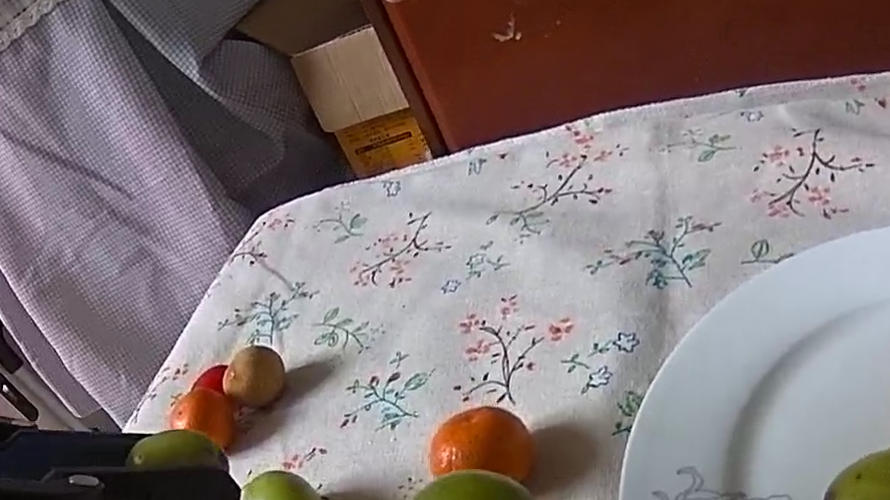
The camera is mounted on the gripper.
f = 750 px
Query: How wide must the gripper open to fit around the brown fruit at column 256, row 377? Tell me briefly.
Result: 2.8 cm or so.
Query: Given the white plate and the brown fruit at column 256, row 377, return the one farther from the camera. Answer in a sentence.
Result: It's the brown fruit.
